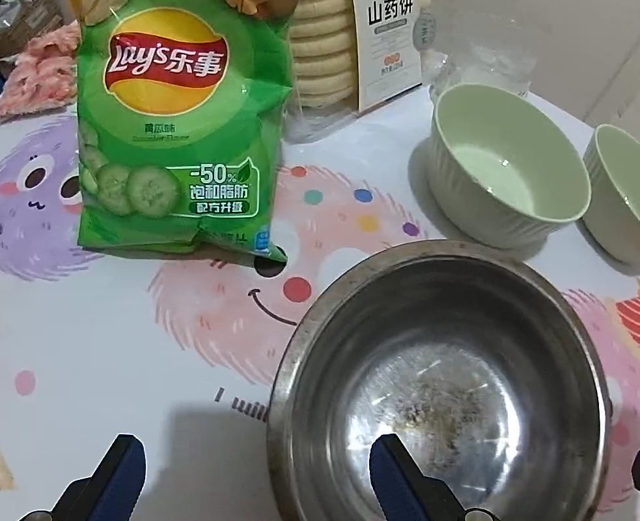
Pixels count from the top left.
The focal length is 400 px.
Measure the straight-line distance from the surface at <49, 287> to the surface at <461, 16>.
A) 19.5 inches
B) 13.8 inches
B
What's the range from the camera to the surface at <49, 287>?
A) 13.7 inches
B) 8.7 inches
C) 5.5 inches
D) 3.5 inches
B
which one is more distant the surface at <434, 243> or the surface at <461, 16>
A) the surface at <434, 243>
B) the surface at <461, 16>
B
how far is the surface at <434, 243> from the surface at <221, 44> in real life
A) 4.0 inches
B) 5.8 inches
B
What's nearer the camera in this picture, the surface at <53, 308> or the surface at <360, 169>?
A) the surface at <53, 308>
B) the surface at <360, 169>
A
Does the surface at <221, 44> appear deeper in the image than the surface at <372, 226>?
A) Yes
B) No
B
